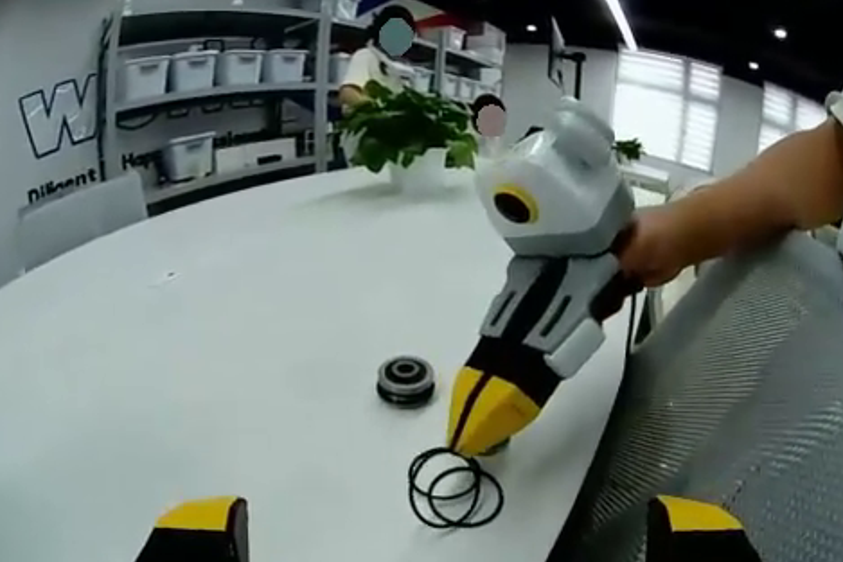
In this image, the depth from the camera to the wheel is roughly 272 mm.
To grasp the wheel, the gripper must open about 43 mm.
